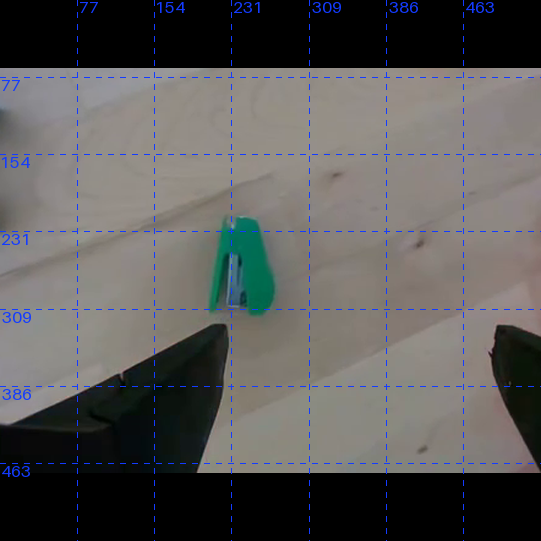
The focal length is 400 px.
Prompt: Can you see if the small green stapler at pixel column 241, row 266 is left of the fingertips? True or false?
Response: true

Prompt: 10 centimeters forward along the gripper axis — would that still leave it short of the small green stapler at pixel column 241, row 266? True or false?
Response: false

